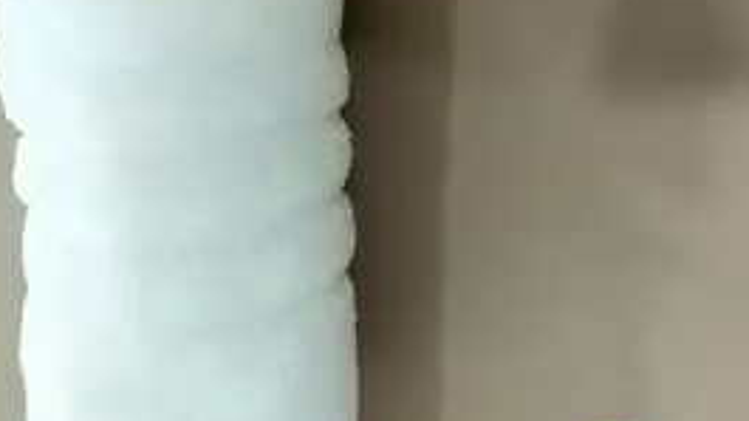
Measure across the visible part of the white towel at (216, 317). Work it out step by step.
Actual span ~ 7.9 cm
Opposite edges: (22, 328), (355, 310)
Span in the image = sqrt((355 - 22)**2 + (328 - 310)**2) = 333 px
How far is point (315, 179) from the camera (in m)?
0.231
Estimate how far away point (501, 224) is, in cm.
24.0
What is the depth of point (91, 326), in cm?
21.9
